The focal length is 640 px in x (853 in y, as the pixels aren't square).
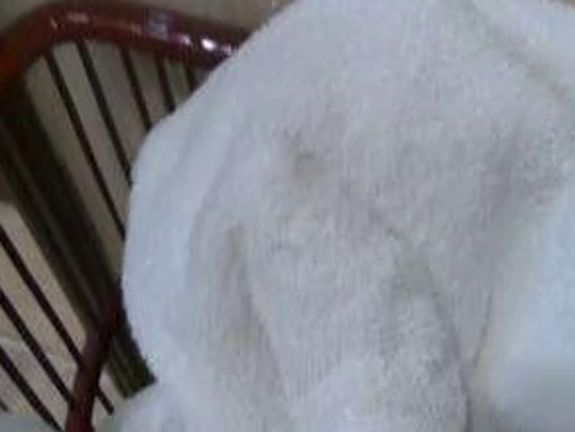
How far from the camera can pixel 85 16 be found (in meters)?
0.294

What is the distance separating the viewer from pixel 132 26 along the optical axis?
28.7cm

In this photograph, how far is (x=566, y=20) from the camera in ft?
0.695

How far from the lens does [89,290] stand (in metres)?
0.490

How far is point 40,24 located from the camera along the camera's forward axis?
298 millimetres

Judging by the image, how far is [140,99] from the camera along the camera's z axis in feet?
1.082
